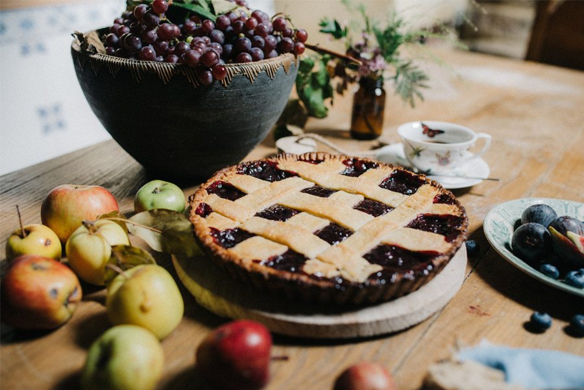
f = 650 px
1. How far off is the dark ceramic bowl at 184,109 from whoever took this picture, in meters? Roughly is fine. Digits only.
0.67
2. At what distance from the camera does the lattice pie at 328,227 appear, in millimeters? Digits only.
617
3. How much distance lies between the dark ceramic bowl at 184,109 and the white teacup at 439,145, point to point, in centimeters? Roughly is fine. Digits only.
29
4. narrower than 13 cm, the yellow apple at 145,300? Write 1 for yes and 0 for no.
1
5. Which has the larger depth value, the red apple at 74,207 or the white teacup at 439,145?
white teacup
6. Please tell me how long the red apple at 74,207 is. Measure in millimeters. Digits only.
73
